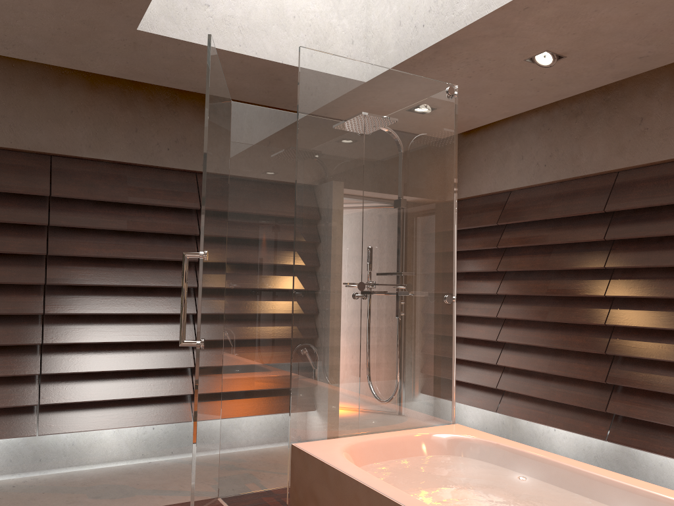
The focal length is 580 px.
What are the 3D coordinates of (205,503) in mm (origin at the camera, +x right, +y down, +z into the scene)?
(-598, 1135, 2646)

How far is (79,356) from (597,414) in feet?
11.5

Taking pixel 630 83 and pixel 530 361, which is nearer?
pixel 630 83

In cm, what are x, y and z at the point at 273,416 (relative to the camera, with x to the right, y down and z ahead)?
(-36, 94, 335)

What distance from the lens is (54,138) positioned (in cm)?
384

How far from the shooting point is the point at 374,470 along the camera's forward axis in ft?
7.74

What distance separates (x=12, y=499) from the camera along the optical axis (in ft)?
10.1

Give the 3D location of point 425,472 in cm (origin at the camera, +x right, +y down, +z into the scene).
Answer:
(36, 88, 236)

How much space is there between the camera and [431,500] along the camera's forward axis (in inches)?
80.0

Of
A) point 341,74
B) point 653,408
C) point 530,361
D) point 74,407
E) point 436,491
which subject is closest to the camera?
point 436,491

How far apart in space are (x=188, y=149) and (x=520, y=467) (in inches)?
123

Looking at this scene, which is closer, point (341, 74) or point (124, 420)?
point (341, 74)

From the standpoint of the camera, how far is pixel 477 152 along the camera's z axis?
16.8 feet

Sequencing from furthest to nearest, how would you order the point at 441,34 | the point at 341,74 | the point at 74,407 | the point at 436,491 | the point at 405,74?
the point at 74,407, the point at 441,34, the point at 405,74, the point at 341,74, the point at 436,491

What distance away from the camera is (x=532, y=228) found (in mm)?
4542

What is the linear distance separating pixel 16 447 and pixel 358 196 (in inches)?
112

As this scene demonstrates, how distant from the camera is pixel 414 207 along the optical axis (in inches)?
111

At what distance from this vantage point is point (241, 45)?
134 inches

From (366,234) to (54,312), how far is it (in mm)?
2252

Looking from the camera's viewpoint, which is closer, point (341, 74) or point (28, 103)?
point (341, 74)

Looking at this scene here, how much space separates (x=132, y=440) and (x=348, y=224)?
8.32 feet

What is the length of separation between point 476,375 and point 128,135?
11.0 ft

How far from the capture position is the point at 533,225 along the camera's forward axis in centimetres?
455
